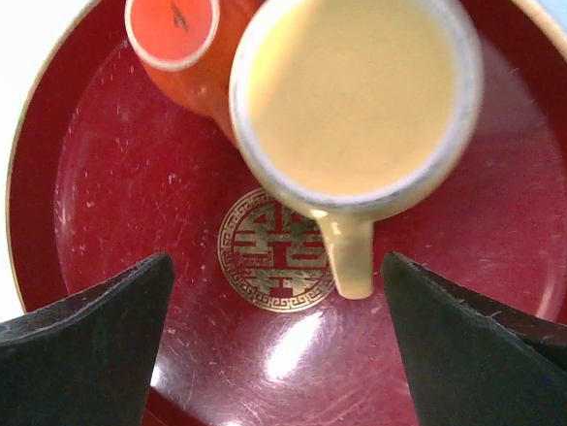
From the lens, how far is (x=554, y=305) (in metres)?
0.181

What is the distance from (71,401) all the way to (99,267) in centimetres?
16.3

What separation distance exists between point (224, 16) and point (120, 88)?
0.308ft

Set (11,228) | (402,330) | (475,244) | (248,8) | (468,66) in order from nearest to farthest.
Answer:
(468,66) < (402,330) < (248,8) < (475,244) < (11,228)

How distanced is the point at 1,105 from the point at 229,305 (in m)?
0.181

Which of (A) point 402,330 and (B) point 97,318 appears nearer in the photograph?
(B) point 97,318

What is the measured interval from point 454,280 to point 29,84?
260 millimetres

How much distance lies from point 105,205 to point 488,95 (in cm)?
20.8

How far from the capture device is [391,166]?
94 mm

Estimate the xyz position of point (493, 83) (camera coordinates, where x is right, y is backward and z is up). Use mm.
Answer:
(95, -171, 58)

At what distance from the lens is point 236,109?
10.0 centimetres

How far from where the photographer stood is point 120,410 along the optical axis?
0.330 ft

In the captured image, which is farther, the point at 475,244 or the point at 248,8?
the point at 475,244

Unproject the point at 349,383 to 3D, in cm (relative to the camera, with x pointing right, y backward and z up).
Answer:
(3.7, -21.0, -9.6)

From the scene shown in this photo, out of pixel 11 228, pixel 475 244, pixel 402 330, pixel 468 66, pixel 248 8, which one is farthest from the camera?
pixel 11 228

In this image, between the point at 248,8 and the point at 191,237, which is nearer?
the point at 248,8

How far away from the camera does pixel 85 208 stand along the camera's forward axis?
22.1 cm

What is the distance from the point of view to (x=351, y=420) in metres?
0.214

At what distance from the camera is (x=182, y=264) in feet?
0.710

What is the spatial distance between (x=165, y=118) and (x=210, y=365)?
14.4 centimetres

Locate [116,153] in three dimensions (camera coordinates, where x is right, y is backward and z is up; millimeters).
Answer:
(-94, -212, 33)

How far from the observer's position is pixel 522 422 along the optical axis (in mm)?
68

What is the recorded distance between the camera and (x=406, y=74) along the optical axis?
89mm
